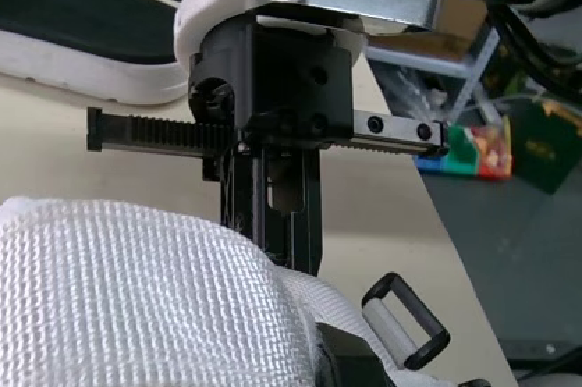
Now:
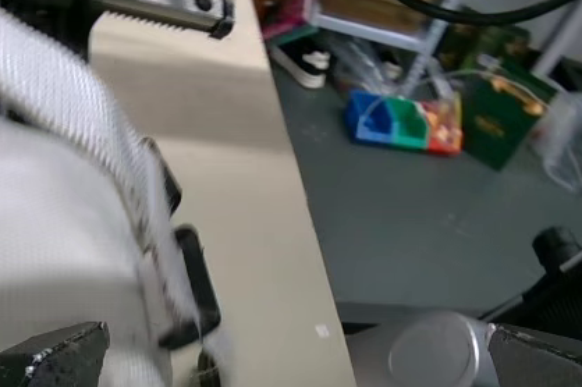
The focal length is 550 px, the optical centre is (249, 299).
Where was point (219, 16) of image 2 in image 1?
[437, 143]
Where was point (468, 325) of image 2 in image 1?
out of view
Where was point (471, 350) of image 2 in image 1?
out of view
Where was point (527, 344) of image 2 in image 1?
on the gripper
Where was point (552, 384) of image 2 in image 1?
on the gripper
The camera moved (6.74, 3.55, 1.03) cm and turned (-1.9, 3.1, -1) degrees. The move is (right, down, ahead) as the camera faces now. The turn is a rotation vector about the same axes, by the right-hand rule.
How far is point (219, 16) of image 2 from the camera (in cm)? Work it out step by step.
In image 1: (437, 143)
Lens distortion: small
Without the rotation = (437, 143) rotated by (1.9, -3.1, 1) degrees = (409, 129)
Shift in x = 409 - 219 = 190 px
Pixels from centre = 409 - 249 = 160 px
Depth = (focal length * move right - pixels from centre * move ahead) / shift = (550 * 6.74 - 160 * 1.03) / 190 = (3707 - 164.8) / 190 = 3542.2 / 190 = 18.6 cm
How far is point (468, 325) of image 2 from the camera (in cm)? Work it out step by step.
In image 1: out of view, so can't triangulate
Estimated depth: about 36.4 cm
